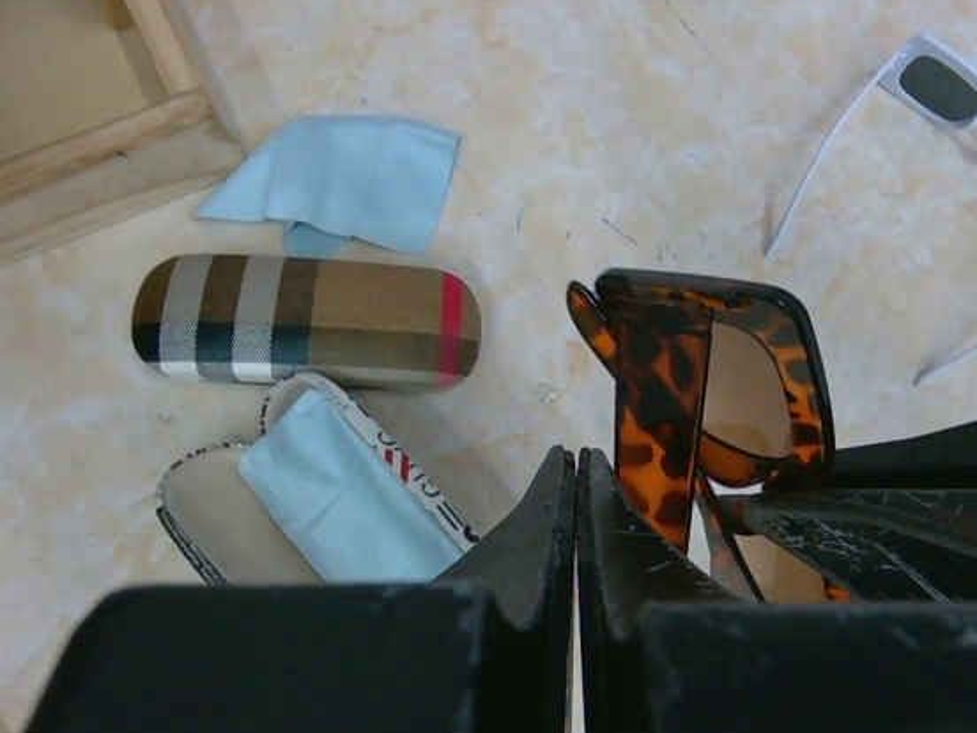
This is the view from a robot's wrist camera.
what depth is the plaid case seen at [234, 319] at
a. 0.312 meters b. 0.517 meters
a
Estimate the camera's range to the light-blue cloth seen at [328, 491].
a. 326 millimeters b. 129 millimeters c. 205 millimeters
a
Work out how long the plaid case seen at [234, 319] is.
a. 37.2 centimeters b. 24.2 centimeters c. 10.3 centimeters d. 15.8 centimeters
d
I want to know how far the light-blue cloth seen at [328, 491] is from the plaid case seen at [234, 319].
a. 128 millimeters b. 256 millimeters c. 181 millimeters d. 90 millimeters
d
